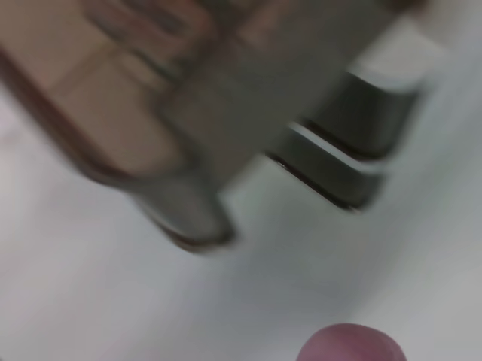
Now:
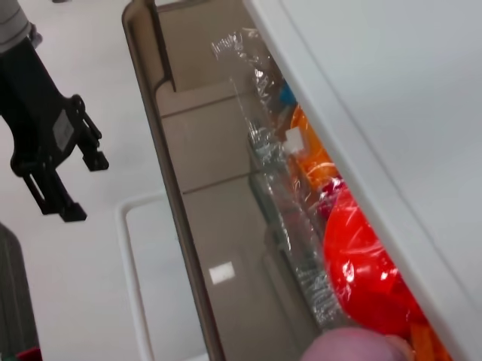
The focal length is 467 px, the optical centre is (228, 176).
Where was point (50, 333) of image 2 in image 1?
out of view
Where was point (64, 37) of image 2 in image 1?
out of view
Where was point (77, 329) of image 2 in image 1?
out of view
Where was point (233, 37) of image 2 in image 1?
out of view
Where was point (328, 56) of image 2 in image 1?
out of view
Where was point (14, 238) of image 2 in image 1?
out of view
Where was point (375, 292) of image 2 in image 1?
out of view
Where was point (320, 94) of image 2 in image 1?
out of view
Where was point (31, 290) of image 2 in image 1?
out of view
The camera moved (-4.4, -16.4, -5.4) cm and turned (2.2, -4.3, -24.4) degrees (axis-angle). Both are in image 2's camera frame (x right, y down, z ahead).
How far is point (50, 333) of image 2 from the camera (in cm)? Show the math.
Match in image 1: out of view, so can't triangulate
Depth by eye: about 46.3 cm
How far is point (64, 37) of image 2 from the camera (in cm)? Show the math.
Match in image 1: out of view, so can't triangulate
Depth by eye: about 59.7 cm
